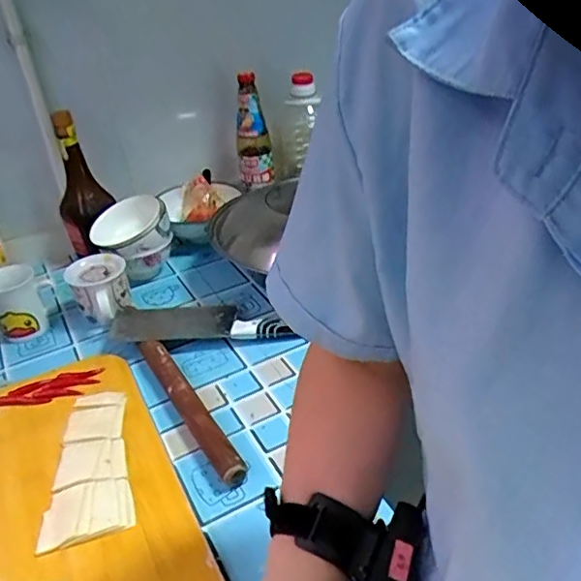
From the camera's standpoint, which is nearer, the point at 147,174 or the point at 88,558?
the point at 88,558

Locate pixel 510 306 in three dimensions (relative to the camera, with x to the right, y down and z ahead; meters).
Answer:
(0.078, 0.006, 0.203)

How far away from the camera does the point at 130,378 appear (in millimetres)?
786

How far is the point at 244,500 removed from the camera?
0.612 metres

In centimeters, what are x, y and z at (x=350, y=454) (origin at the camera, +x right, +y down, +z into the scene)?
(4.1, 11.4, 39.6)

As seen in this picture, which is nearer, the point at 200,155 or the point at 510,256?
the point at 510,256

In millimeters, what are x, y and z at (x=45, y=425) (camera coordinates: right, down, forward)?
(-305, 168, 714)

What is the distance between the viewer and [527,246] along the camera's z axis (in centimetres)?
19.6

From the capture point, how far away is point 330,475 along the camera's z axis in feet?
1.276

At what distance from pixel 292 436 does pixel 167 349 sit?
439mm

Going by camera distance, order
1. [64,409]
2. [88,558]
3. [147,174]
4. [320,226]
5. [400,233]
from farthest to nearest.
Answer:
[147,174] > [64,409] > [88,558] > [320,226] > [400,233]

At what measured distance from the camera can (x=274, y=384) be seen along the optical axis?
74.7cm

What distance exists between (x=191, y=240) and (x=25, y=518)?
55.2 cm

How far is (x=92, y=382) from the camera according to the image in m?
0.765

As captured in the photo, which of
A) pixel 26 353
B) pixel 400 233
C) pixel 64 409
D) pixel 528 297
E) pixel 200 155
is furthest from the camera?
pixel 200 155

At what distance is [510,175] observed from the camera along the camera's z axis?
0.183 meters

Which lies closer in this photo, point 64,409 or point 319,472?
point 319,472

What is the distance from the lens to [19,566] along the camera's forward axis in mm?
544

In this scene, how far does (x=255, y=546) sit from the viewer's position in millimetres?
564

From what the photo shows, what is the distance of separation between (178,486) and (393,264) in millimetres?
448

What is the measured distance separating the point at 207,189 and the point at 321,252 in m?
0.809

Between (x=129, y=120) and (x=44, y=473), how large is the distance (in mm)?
794

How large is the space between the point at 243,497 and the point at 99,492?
0.151 m
